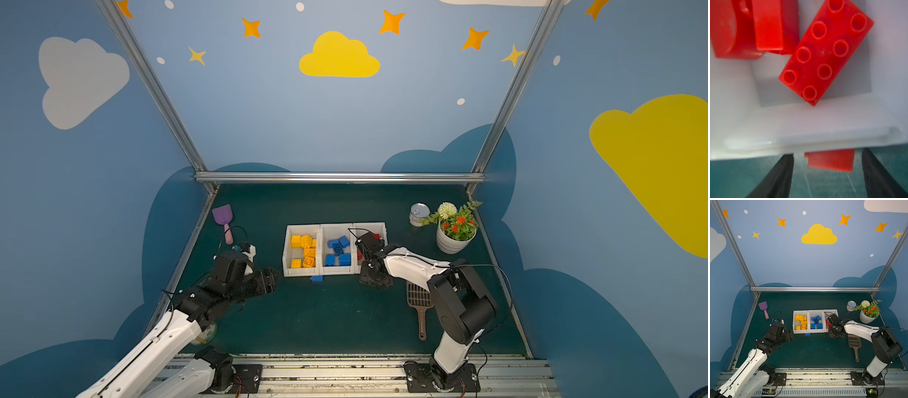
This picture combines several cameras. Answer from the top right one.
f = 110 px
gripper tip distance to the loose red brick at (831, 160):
1 centimeter
